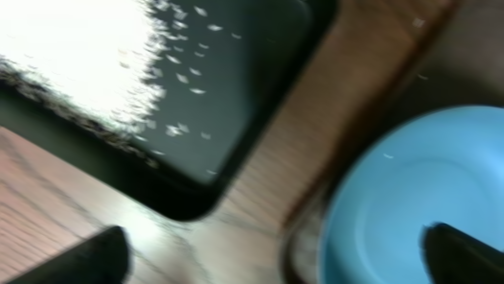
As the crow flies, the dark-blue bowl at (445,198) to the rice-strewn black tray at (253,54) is 8 inches.
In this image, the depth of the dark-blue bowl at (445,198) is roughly 10 inches.
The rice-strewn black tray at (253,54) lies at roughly 9 inches from the camera.
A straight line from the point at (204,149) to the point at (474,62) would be 9 inches long.
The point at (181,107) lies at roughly 9 inches from the camera.
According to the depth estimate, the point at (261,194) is 10 inches from the camera.
